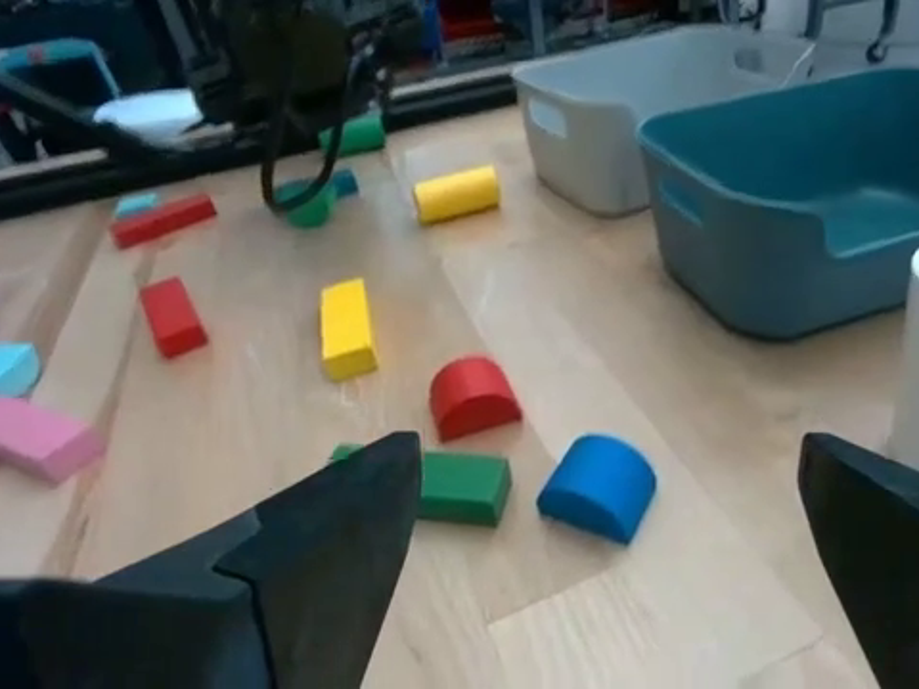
Operator: Relative to the blue half-round block at (596, 496), where is the long pink block at (22, 433) along the camera's left/right, up/down and forward/back axes?
1: 260 mm to the right, then 12 mm up, then 68 mm forward
2: 260 mm to the left, then 12 mm up, then 68 mm forward
Robot: 2
Operator: Which way, left or right, should the small red block at (473, 402) be dragged across the image to reach the long pink block at (22, 433)?
1: left
2: right
Robot: 1
Operator: Is the blue half-round block at (596, 496) too wide for a parallel gripper with a 14 mm stroke?
1: No
2: Yes
Robot: 2
Operator: Please say whether the small red block at (473, 402) is too wide for gripper fingers that open to 60 mm.
1: Yes
2: No
Robot: 2
